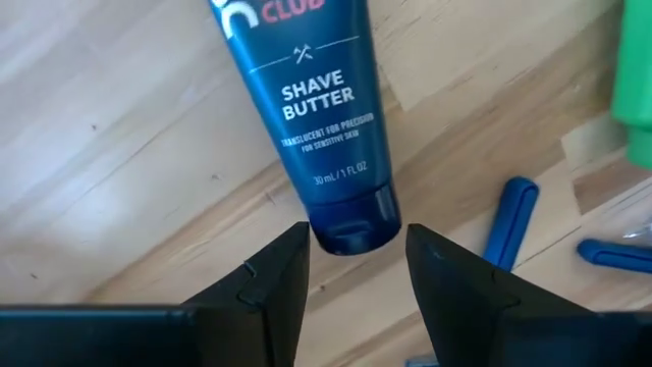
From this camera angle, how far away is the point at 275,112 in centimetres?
8.8

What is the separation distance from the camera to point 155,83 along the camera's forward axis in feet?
0.324

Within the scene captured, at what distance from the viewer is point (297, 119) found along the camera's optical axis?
3.44 inches

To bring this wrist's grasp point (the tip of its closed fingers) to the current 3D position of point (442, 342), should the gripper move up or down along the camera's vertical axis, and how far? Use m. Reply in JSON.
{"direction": "down", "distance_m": 0.019}

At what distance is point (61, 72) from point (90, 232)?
5.4 centimetres

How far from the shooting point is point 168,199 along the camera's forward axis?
0.115 m

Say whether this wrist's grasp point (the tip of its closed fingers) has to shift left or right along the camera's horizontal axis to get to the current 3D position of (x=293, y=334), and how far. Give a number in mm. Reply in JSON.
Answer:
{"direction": "left", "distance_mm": 19}

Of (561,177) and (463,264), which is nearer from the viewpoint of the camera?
(463,264)

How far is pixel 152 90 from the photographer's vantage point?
3.91 inches

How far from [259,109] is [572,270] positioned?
0.584 ft

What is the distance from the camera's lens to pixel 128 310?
0.035m

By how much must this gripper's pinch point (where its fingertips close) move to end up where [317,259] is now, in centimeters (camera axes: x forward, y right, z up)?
(2.8, -1.5, -1.1)

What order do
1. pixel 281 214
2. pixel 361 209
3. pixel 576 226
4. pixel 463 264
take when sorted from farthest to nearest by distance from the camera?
pixel 576 226 → pixel 281 214 → pixel 361 209 → pixel 463 264

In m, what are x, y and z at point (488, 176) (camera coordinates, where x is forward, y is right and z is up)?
(0.135, 0.066, 0.004)

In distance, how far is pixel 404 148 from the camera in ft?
0.402

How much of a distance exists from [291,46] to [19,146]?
0.090 metres

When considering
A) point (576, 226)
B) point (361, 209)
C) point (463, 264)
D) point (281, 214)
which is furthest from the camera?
point (576, 226)

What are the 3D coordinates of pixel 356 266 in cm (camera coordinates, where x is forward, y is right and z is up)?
(14.3, 1.2, -3.5)

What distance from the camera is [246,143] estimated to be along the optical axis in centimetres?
11.1

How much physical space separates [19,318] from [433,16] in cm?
11.8

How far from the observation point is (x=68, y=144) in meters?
0.102

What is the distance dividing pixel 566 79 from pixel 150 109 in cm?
14.7

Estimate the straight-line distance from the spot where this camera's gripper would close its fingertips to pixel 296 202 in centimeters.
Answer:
2.9

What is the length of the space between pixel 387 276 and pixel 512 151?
7.4 centimetres

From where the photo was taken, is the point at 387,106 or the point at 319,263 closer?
the point at 387,106

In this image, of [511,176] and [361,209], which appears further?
[511,176]

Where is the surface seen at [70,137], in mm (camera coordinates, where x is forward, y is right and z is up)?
(101, -79, 15)
